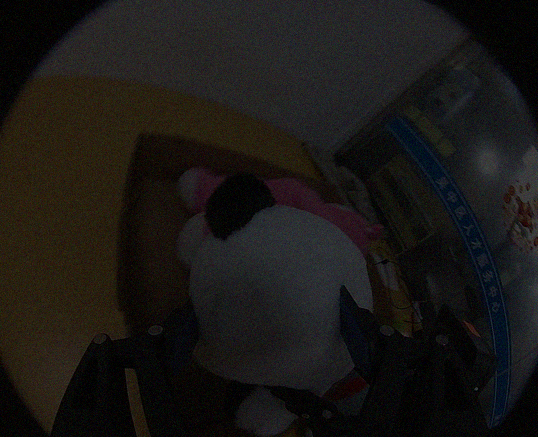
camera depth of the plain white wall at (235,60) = 43 cm
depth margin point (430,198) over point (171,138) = 47 cm
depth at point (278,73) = 51 cm
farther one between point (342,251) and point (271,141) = point (271,141)
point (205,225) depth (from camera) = 20 cm
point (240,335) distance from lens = 8 cm
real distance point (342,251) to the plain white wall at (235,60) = 60 cm
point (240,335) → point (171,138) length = 23 cm
